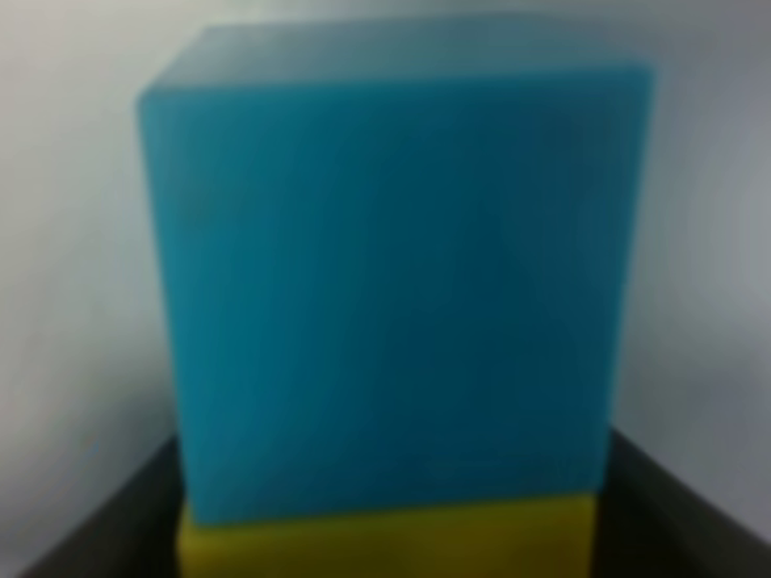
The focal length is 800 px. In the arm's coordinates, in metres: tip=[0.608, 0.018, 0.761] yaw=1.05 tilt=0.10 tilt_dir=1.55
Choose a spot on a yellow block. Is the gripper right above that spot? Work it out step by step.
Yellow block: at (385, 540)
Spot straight below the gripper: (370, 462)
Gap right in the image ≈ -0.002 m
Gap up in the image ≈ 0.005 m (as if seen from straight overhead; perspective puts the point's pixel below the landing spot)
Image right, in the arm's axes = (cos(yaw), sin(yaw)) = (cos(1.05), sin(1.05)) = (0.498, 0.867)
Image up, in the arm's axes = (-sin(yaw), cos(yaw)) = (-0.867, 0.498)
Move = gap right · image right + gap up · image up = -0.002 · (0.498, 0.867) + 0.005 · (-0.867, 0.498) = (-0.005, 0.001) m
Goal = tip + move = (0.608, 0.018) + (-0.005, 0.001) = (0.603, 0.019) m
Length of the move = √((-0.005)² + 0.001²) = 0.005 m
Lined up (within 0.02 m)? 0.005 < 0.02, so yes
